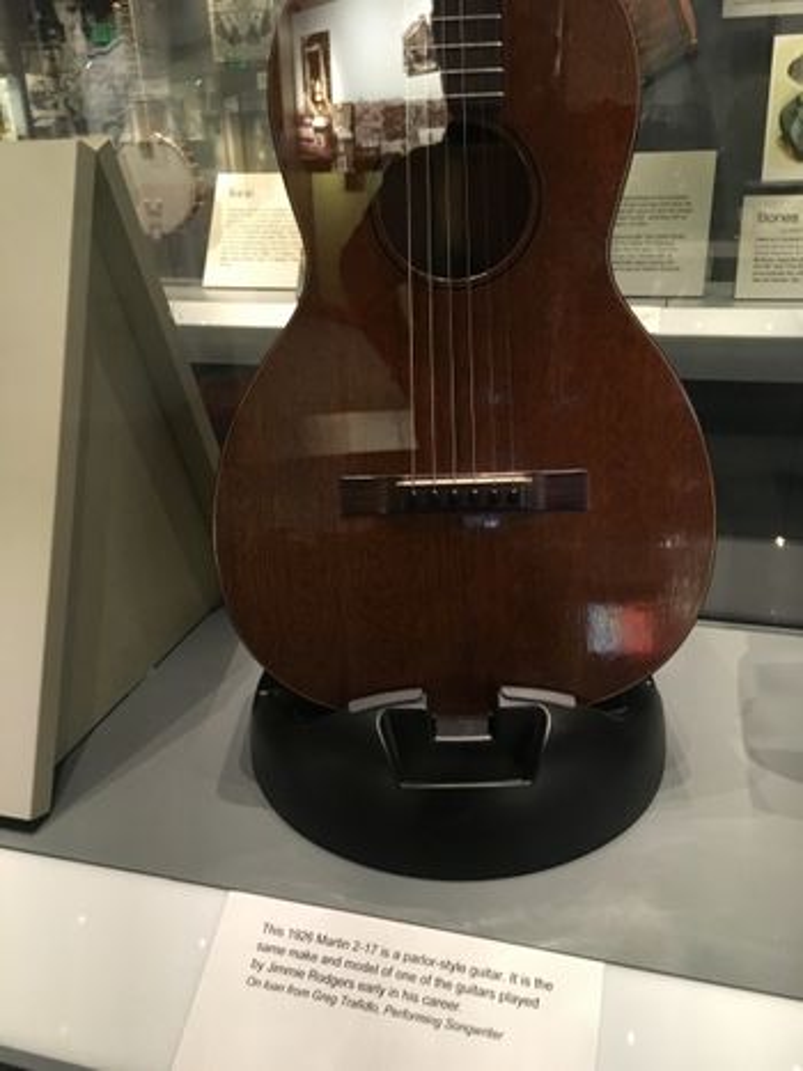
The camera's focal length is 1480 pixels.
Give me the depth of the black guitar stand. Answer in centimetres. -> 90.9
What's the length of the vector from the guitar soundhole at pixel x=460, y=205 to the guitar bridge at pixel x=466, y=494? Answer in centimetres. -> 18.1
Give the depth of the guitar soundhole relative to the camera. Answer in centimetres. -> 92.2
